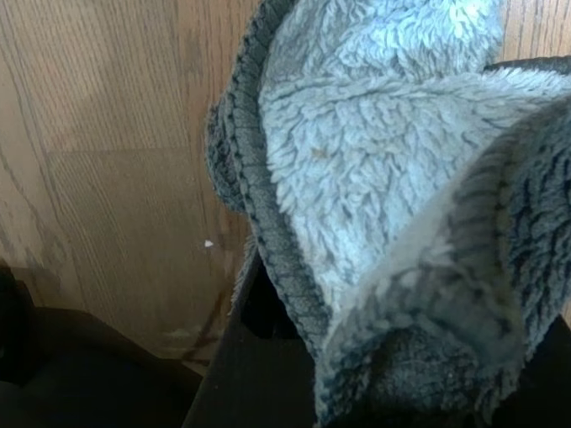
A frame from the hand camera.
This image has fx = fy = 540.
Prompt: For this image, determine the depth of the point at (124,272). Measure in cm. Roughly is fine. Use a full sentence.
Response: Along the camera's viewing axis, the point at (124,272) is 53 cm out.

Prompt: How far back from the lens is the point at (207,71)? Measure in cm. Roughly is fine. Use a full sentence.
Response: The z-distance from the camera to the point at (207,71) is 44 cm.

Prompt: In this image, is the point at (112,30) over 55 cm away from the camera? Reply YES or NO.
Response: NO

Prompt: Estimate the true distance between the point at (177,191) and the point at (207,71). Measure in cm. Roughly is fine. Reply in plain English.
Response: Straight-line distance, the point at (177,191) to the point at (207,71): 11 cm.

